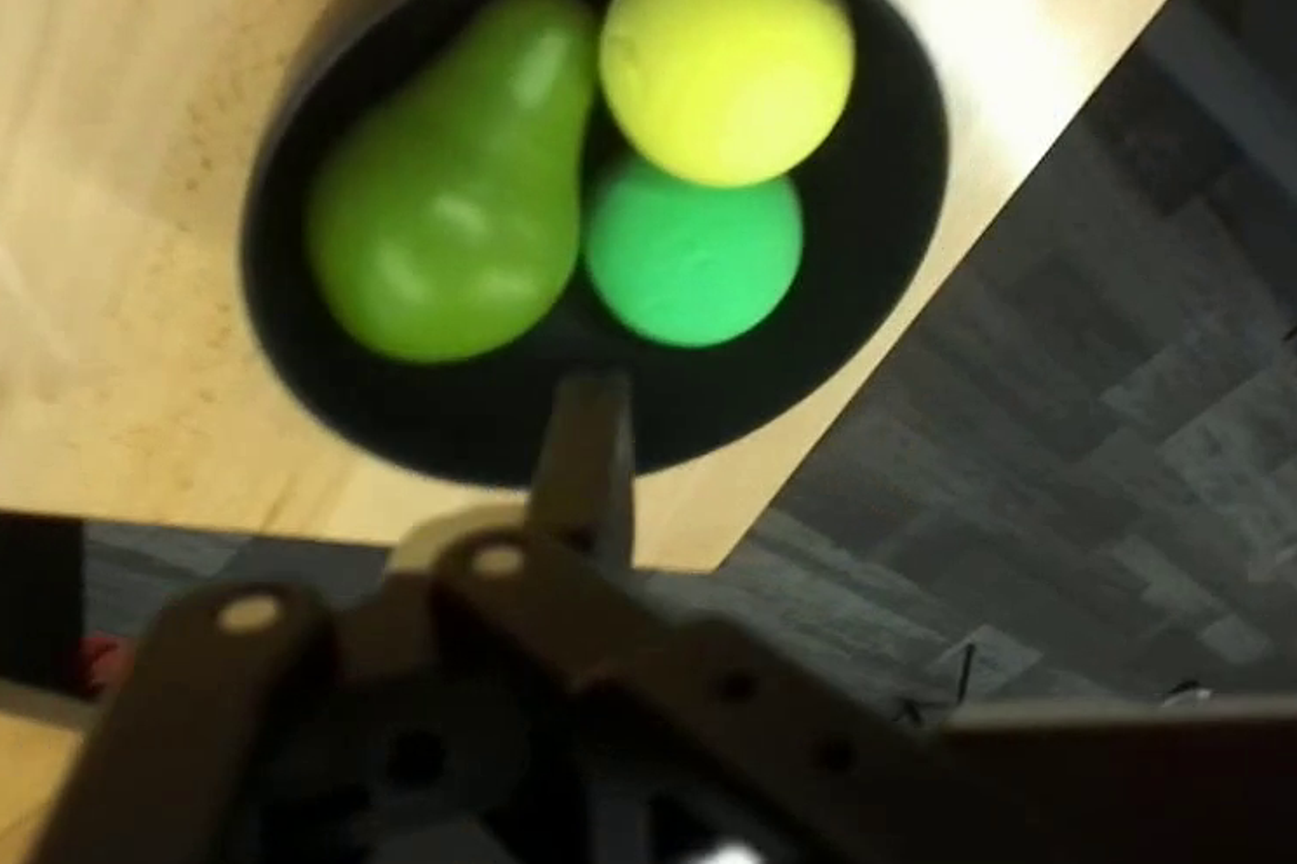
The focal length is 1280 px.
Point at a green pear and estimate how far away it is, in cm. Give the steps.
Pixel: (443, 192)
Opposite edges: (340, 322), (594, 86)
Span in the image = √((594 - 340)² + (322 - 86)²) = 347 px
Actual span ≈ 8.4 cm
Depth = focal length × actual span / span in the image = 1280 × 8.4 / 347 = 31.0 cm
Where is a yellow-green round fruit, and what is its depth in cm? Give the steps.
Pixel: (728, 44)
Opposite edges: (605, 24), (844, 104)
Span in the image = √((844 - 605)² + (104 - 24)²) = 252 px
Actual span ≈ 5.7 cm
Depth = focal length × actual span / span in the image = 1280 × 5.7 / 252 = 29.0 cm
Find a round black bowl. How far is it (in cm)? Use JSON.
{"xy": [450, 418], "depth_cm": 36.2}
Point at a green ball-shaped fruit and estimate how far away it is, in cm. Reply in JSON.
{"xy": [690, 244], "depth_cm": 32.6}
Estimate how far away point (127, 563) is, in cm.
161.3
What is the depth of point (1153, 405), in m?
2.229
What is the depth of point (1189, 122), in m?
1.742
